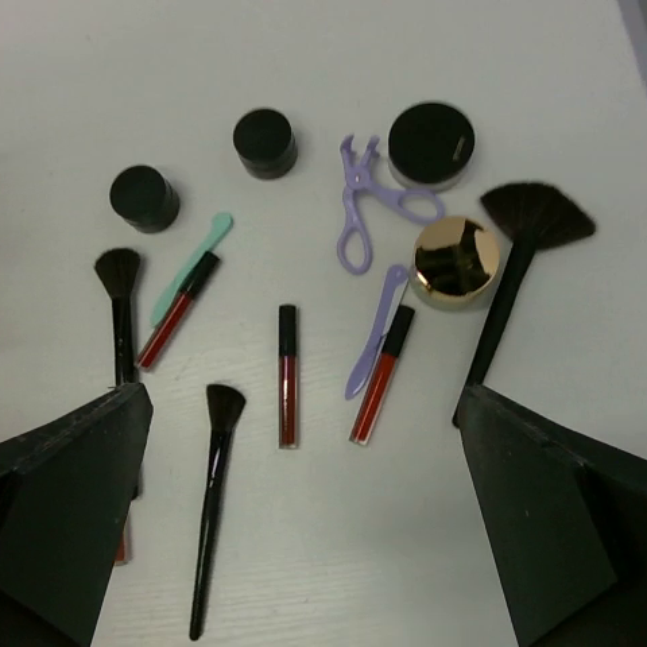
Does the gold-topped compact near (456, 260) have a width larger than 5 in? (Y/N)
N
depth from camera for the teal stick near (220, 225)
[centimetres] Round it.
About 42 cm from the camera.
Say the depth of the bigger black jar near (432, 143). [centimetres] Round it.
Somewhere near 38 cm.
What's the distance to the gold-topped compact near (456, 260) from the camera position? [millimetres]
The gold-topped compact near (456, 260) sits about 347 mm away.
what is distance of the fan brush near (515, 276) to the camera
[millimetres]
Approximately 372 mm.
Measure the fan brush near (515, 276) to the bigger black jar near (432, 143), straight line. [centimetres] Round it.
About 11 cm, straight-line.
